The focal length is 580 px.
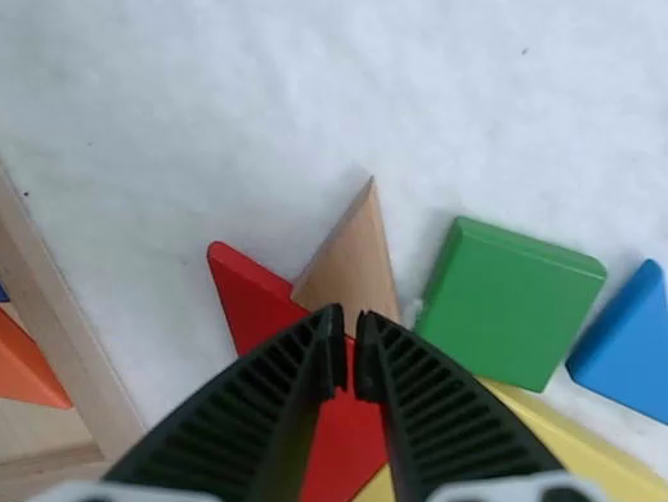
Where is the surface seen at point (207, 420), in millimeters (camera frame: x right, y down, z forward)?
(-20, 27, 95)

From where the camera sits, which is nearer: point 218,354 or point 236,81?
point 236,81

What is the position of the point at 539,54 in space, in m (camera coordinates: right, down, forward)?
(0.042, -0.040, 0.117)

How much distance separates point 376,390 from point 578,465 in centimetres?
7.2

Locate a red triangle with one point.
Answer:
(249, 297)

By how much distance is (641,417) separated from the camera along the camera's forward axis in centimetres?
15.3

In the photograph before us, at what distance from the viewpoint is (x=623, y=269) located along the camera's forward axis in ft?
0.442

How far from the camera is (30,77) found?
132 mm

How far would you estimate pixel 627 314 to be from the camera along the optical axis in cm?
13.0

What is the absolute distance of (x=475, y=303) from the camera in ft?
0.430

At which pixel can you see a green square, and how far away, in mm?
[506, 297], 130 mm

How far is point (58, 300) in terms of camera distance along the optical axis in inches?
5.85

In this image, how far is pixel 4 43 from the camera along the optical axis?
0.425ft

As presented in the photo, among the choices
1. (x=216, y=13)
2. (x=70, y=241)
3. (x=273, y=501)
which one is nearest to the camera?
(x=273, y=501)

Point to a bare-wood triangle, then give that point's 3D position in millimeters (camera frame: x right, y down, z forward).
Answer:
(353,269), at (4, 4, 134)

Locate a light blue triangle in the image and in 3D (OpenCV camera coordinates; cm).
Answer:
(635,350), at (7.1, 2.3, 13.3)

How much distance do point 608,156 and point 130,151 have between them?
0.108 meters

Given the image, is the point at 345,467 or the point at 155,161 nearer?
the point at 155,161

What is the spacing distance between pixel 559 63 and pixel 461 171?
30 millimetres

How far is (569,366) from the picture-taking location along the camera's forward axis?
0.142m

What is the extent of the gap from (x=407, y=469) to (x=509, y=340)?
0.060 m
